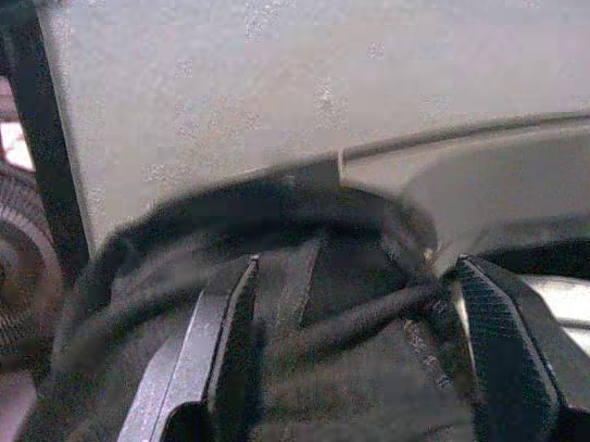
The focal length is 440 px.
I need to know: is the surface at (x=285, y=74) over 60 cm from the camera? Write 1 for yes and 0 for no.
0
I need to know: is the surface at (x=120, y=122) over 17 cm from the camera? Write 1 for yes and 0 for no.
1
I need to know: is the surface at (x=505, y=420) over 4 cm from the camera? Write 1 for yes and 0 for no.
1
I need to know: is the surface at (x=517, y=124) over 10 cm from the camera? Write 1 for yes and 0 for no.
1
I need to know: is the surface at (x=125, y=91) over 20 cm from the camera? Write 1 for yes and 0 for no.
1
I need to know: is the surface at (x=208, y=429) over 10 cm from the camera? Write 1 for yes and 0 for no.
0
